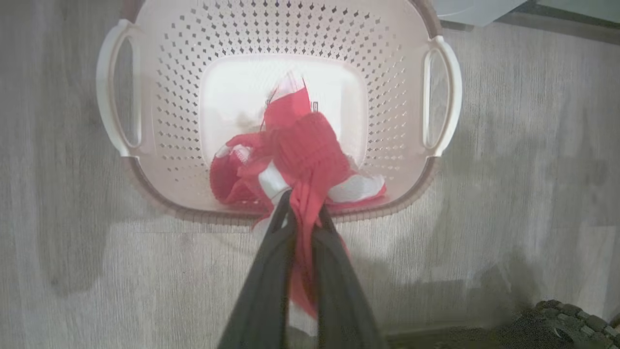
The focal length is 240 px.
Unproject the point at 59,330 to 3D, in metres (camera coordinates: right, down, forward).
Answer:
(-0.394, 0.231, 0.342)

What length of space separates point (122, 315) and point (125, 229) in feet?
0.465

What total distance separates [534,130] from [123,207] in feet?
2.601

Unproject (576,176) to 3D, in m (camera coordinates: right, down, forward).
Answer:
(0.582, -0.016, 0.488)

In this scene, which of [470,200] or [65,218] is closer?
[65,218]

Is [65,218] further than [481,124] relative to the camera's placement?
No

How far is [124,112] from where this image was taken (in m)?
0.314

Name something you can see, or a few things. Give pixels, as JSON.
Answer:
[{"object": "basket", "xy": [387, 72]}]

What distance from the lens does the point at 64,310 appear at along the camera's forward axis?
1.122ft

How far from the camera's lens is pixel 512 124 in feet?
1.592

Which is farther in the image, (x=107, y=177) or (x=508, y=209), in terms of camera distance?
(x=508, y=209)

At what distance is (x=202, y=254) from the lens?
378 mm

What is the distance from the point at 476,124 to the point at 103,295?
731 millimetres

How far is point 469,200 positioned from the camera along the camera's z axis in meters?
0.480

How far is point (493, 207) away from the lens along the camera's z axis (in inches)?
19.35

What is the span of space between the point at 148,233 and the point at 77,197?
0.369 feet

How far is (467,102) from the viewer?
0.460m

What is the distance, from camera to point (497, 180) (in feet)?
1.604
